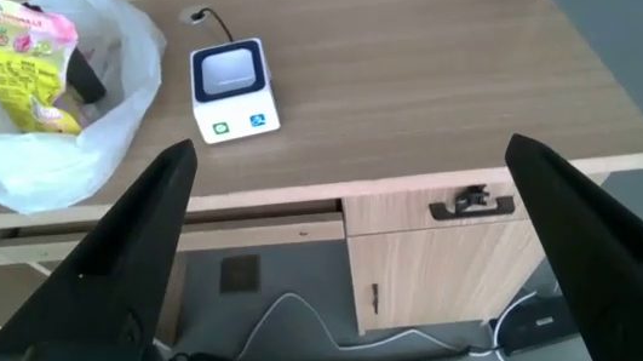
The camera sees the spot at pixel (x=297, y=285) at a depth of 1095 mm.
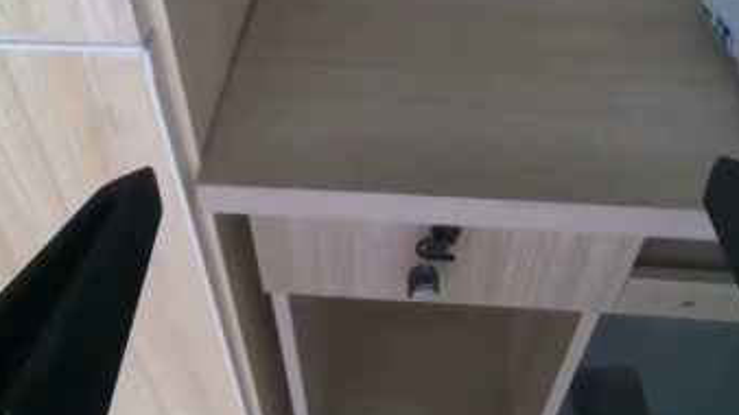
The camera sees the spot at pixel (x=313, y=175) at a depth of 488 mm.
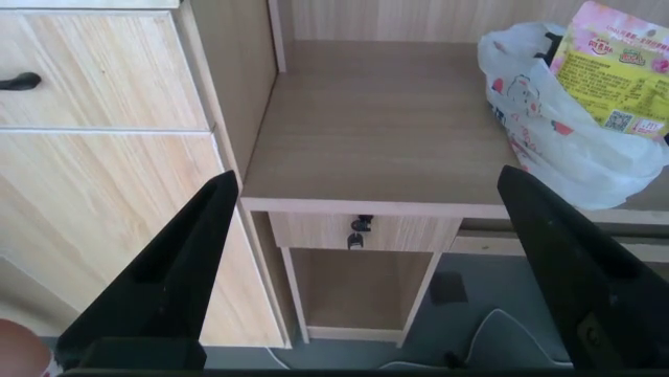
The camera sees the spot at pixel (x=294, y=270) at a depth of 665 mm.
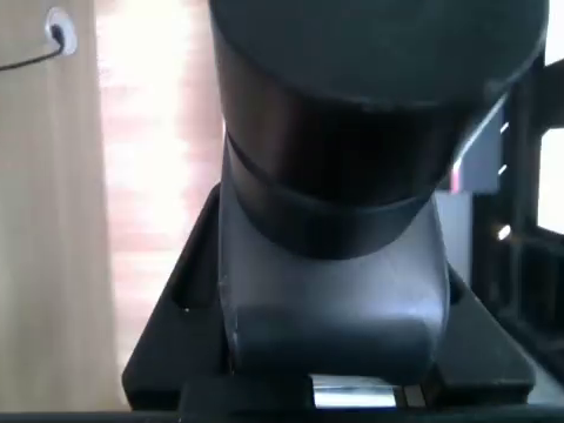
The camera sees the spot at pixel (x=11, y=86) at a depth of 393 mm.
